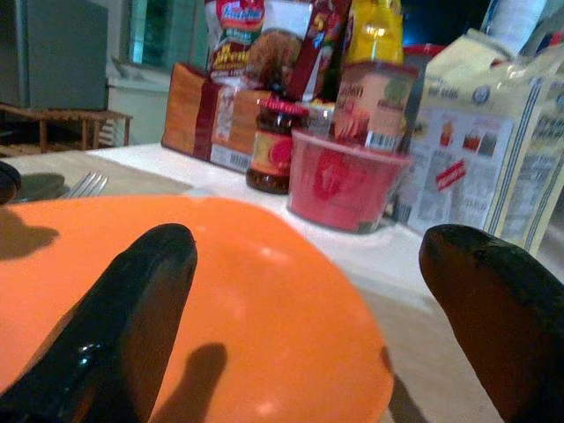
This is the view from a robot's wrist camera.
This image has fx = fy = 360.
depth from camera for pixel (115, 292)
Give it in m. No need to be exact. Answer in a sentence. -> From where the picture was taken, pixel (115, 292) is about 0.06 m away.
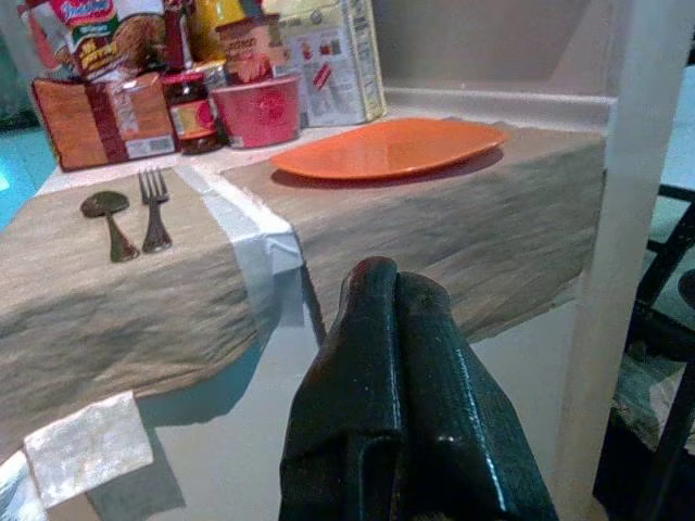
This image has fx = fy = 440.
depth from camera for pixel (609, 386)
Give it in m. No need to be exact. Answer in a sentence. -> From where the picture was taken, pixel (609, 386) is about 0.63 m away.
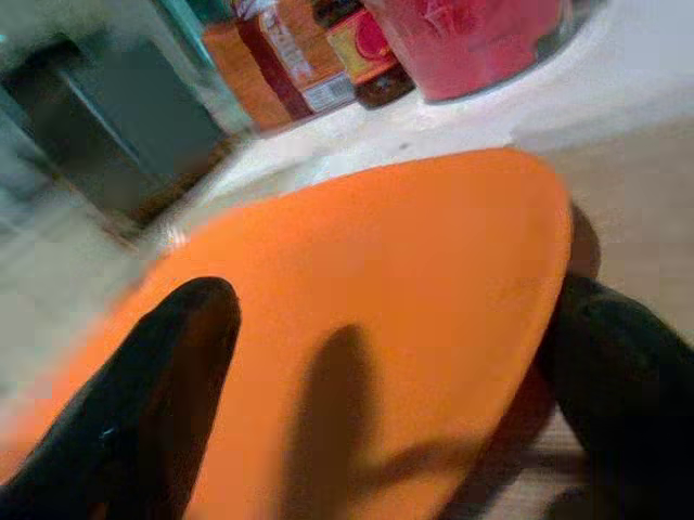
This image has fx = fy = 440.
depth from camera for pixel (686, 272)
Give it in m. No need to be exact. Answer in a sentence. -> From where the picture was taken, pixel (686, 272) is about 0.10 m away.
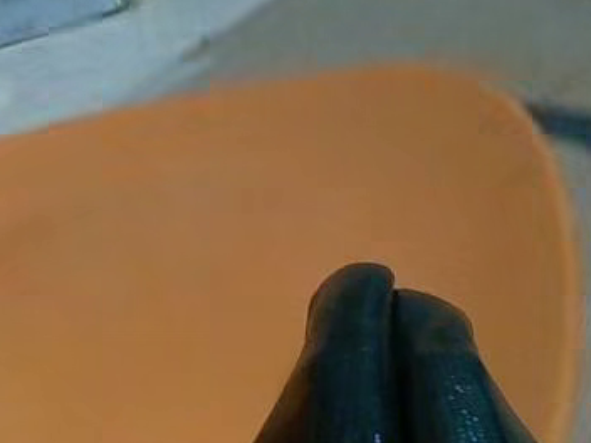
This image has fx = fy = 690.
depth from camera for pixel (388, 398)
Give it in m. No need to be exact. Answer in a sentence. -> From where the picture was taken, pixel (388, 398) is about 0.07 m away.
